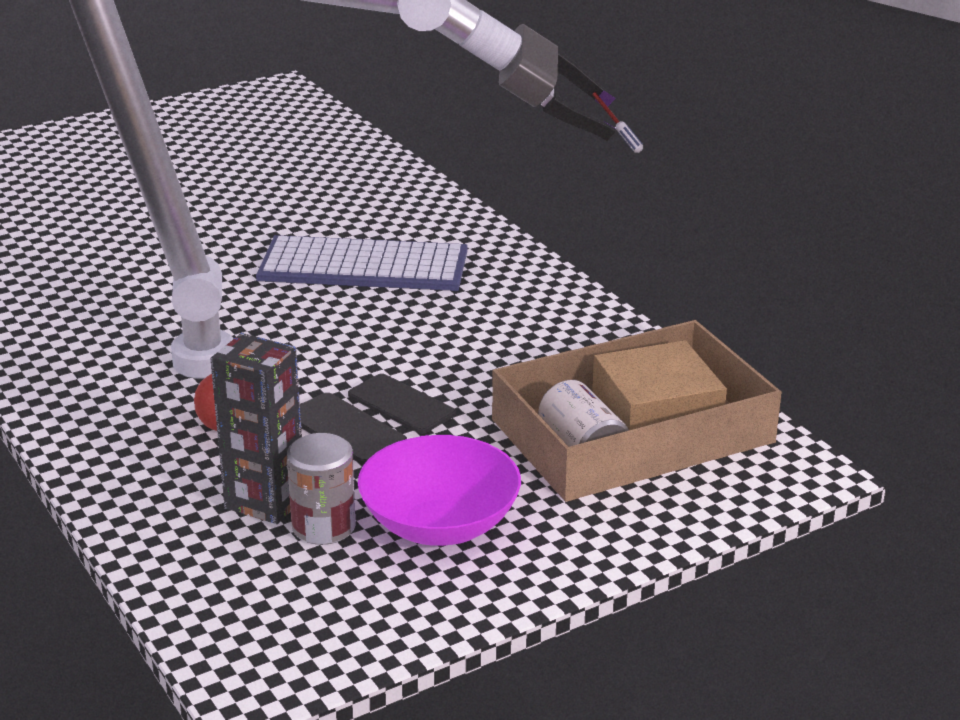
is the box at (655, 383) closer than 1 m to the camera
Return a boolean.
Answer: false
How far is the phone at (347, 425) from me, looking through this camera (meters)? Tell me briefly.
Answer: Maybe 2.08 m.
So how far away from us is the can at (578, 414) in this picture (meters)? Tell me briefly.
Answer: 1.98 m.
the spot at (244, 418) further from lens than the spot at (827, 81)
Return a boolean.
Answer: false
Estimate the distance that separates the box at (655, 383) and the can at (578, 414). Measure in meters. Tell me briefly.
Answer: 0.12 m or so.
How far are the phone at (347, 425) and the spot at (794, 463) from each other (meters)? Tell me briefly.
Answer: Estimated: 0.56 m.
